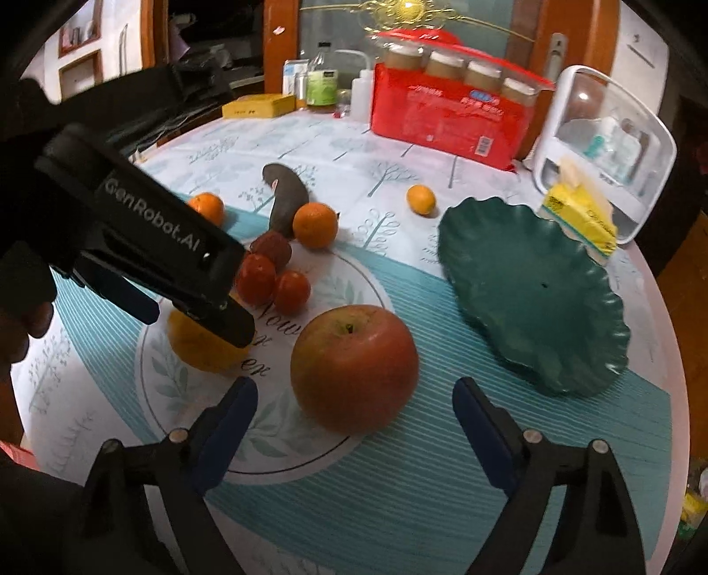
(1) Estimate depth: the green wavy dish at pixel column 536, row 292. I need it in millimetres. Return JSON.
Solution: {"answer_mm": 218}
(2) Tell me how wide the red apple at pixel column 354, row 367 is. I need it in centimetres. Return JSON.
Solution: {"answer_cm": 6.2}
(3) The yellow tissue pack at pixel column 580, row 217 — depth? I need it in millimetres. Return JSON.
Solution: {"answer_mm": 270}
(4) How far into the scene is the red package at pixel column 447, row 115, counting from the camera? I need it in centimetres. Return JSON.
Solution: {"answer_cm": 36.1}
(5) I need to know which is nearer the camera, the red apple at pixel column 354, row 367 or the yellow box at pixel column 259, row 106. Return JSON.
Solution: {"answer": "red apple"}
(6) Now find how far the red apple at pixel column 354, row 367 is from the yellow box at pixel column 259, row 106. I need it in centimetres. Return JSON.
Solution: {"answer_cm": 67.2}
